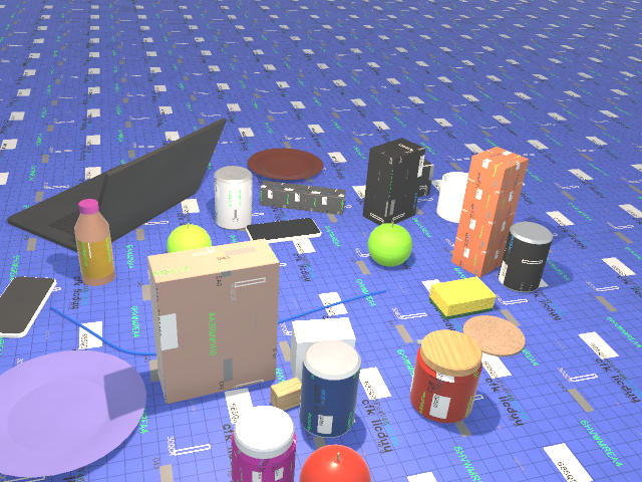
(1) How far from the camera would you say the box located at <489, 209> is?
[a] 0.75 m [b] 1.67 m [c] 1.12 m
Solution: [c] 1.12 m
(2) Depth reading at the jar located at <263, 446>?
[a] 0.21 m [b] 0.12 m [c] 0.70 m [d] 0.38 m
Solution: [c] 0.70 m
(3) What depth does the camera see the bottle located at <93, 245> at?
[a] 0.25 m [b] 0.51 m [c] 1.05 m
Solution: [c] 1.05 m
(4) Estimate how far from the lens pixel <62, 440> is.
[a] 0.80 m [b] 0.41 m
Solution: [a] 0.80 m
(5) From this vantage point, how far off is pixel <359, 36>?
[a] 5.70 m [b] 2.72 m
Solution: [b] 2.72 m
(6) Can you tell if pixel <357, 357> is more than 0.4 m away from the camera?
[a] No [b] Yes
Solution: [b] Yes
